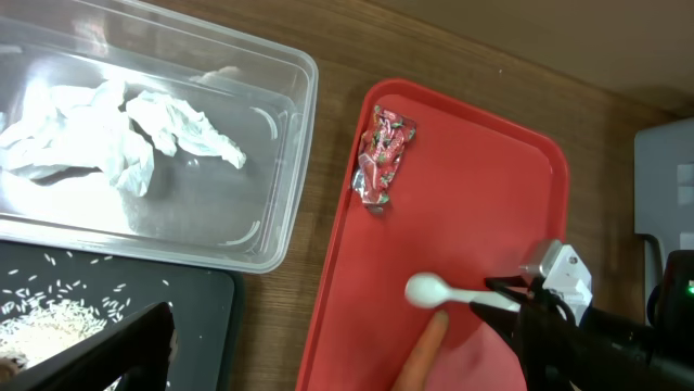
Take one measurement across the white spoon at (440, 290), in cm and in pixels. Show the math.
Physical size ≈ 10.0 cm
Edges: (405, 289), (495, 293)
Apparent size = √((495 - 405)² + (293 - 289)²) = 90 px
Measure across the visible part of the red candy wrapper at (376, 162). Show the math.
Physical size ≈ 10.9 cm
Edges: (362, 200), (396, 113)
Apparent size = √((396 - 362)² + (200 - 113)²) = 93 px
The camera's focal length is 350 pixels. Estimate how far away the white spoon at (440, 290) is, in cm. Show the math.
Depth = focal length × physical size / apparent size = 350 × 10.0 / 90 = 38.9 cm
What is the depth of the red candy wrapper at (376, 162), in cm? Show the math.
Depth = focal length × physical size / apparent size = 350 × 10.9 / 93 = 41.0 cm
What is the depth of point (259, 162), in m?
0.367
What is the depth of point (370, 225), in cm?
39.4
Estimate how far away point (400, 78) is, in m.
0.438
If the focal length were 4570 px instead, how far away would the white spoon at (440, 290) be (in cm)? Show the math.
Depth = focal length × physical size / apparent size = 4570 × 10.0 / 90 = 507.8 cm
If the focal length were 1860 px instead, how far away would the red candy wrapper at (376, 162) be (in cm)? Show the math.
Depth = focal length × physical size / apparent size = 1860 × 10.9 / 93 = 218.0 cm
